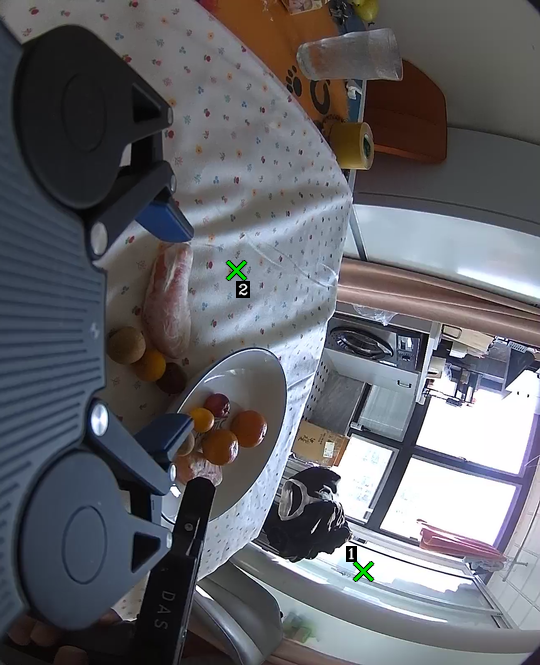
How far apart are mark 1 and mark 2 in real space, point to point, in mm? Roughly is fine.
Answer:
1997 millimetres
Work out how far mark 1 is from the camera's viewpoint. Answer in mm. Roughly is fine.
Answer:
1389 millimetres
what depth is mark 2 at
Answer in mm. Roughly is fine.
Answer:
303 millimetres
